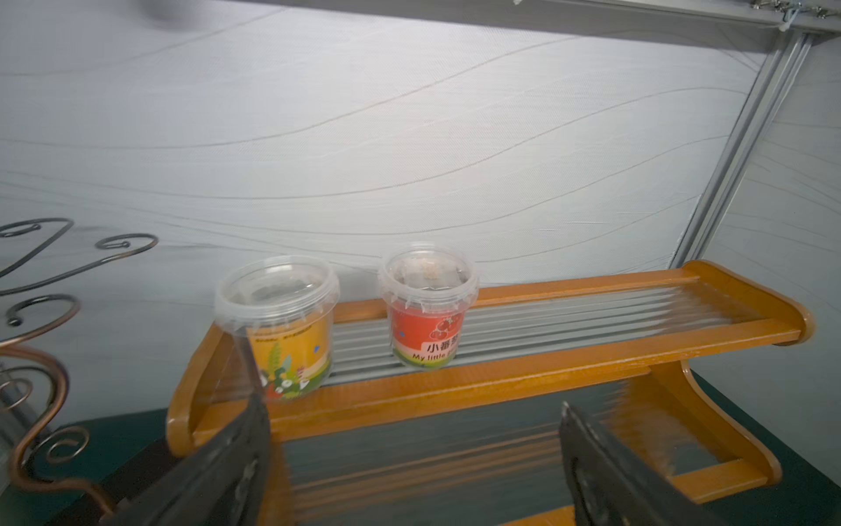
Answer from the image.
> Quick one: lateral offset from the jaws to the container at (276, 296)?
Left by 8.1 cm.
> What is the remaining forward travel for the fingers to reach the container at (276, 296)?
7.9 cm.
